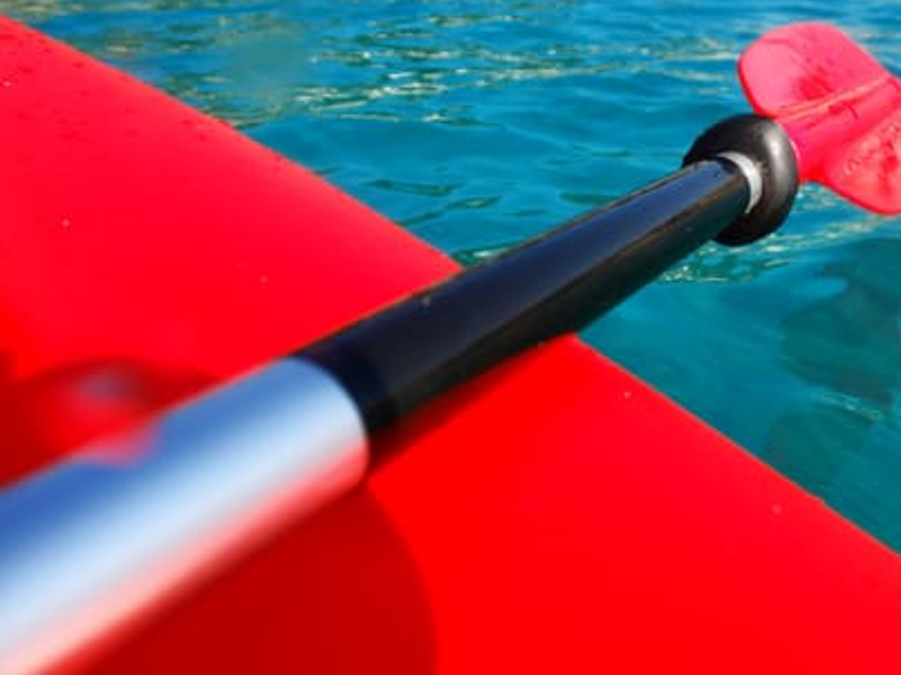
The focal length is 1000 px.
distance from the paddle at (848,119) to the black paddle shaft at (561,274)?
Approximately 0.40 m.
What is the distance between the camera and the black paddle shaft?
Approximately 0.37 m.
Please tell me the depth of the paddle at (848,119) as seen from the camera.
Approximately 0.71 m.
For this image, determine the depth of the black rubber collar.
Approximately 0.55 m.
distance from camera to the spot at (299,321)?
Approximately 0.41 m.
Determine the distance from the spot at (299,321) to the black rubber collar at (769,167).
Approximately 0.27 m.
Is the spot at (249,395) located more distant from the camera compared to the spot at (57,317)? (yes/no)
No.
